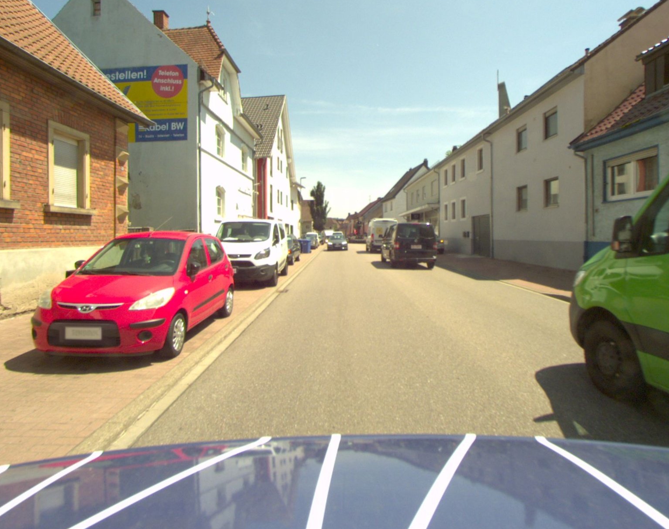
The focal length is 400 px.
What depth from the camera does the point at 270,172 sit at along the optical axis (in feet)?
100

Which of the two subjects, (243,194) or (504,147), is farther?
(243,194)

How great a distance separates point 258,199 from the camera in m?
29.7

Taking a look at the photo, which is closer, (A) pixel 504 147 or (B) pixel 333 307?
(B) pixel 333 307

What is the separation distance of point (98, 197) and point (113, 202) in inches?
20.9

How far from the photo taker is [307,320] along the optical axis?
25.7ft

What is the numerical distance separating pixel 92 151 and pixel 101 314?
6411 millimetres

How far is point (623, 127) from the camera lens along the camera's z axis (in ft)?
36.1

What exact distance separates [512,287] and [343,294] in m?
5.21

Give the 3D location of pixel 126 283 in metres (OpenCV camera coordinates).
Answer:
(-2.61, 0.24, 5.06)

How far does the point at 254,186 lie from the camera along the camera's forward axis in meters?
24.5

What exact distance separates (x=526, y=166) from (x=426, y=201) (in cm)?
2014

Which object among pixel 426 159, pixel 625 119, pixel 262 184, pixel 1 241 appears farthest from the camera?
pixel 426 159

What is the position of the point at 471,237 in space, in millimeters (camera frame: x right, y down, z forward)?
(8667, -1734, 24796)

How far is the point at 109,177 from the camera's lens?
971cm

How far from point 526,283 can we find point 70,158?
1290 cm

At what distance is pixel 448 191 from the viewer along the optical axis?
29.7m

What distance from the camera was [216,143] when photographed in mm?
18007

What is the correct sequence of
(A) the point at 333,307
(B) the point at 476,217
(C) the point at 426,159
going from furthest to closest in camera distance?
(C) the point at 426,159
(B) the point at 476,217
(A) the point at 333,307

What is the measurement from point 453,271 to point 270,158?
56.9ft

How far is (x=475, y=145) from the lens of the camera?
23.2 m

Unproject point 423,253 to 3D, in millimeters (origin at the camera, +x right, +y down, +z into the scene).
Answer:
(3503, -465, 15494)

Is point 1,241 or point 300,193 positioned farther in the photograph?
point 300,193
